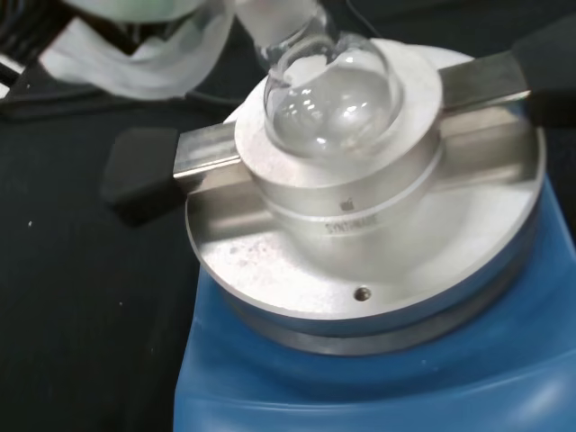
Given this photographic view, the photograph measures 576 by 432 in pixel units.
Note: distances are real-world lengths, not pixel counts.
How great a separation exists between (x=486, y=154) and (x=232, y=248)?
102 mm

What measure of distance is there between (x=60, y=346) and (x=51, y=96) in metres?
0.27

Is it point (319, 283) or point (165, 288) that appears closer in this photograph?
point (319, 283)

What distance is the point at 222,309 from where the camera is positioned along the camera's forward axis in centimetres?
24.2

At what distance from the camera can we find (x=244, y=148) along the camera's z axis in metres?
0.21

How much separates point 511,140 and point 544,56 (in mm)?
31

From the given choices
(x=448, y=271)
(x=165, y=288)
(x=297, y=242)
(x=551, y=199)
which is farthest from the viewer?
(x=165, y=288)

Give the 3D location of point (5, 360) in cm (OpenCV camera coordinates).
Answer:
(-17.2, 8.7, 33.5)

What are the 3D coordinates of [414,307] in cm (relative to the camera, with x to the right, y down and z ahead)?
(4.0, 3.0, 18.0)

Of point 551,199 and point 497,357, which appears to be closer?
point 497,357

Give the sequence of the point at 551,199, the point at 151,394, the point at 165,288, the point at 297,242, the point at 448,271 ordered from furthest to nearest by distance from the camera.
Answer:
the point at 165,288 > the point at 151,394 > the point at 551,199 > the point at 297,242 > the point at 448,271

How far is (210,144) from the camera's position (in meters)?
0.22

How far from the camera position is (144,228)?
37.1 cm

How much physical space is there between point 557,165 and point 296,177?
0.628 feet

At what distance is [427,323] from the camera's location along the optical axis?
7.66 inches

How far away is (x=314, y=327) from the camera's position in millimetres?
191

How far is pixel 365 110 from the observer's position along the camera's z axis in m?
0.19

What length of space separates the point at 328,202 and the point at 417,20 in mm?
291

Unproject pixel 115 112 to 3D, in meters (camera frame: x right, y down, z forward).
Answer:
(-0.147, -0.087, 0.464)

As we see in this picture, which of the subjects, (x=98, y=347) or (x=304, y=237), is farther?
(x=98, y=347)

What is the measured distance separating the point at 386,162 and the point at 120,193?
0.10 m

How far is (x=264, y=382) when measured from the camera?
0.21 metres

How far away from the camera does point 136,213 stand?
221 millimetres
